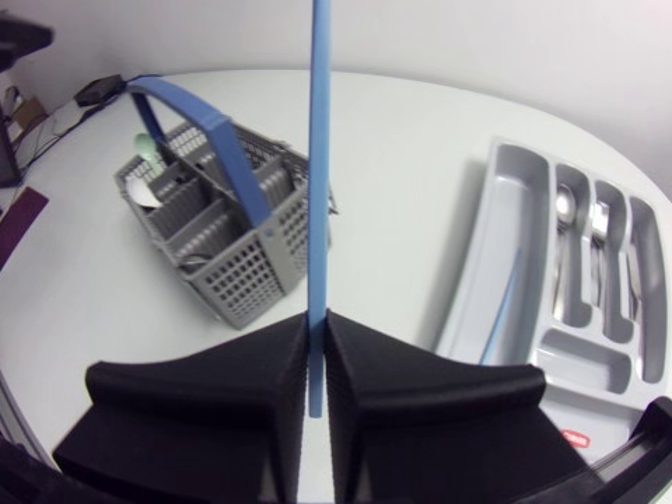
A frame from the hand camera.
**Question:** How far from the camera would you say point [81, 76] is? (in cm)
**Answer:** 91.9 centimetres

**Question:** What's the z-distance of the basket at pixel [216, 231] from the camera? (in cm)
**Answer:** 27.6 centimetres

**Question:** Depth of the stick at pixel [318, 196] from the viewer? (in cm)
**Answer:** 9.4 centimetres

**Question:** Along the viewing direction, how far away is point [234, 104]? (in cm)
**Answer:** 59.3 centimetres

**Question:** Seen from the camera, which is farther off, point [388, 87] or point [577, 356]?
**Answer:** Point [388, 87]

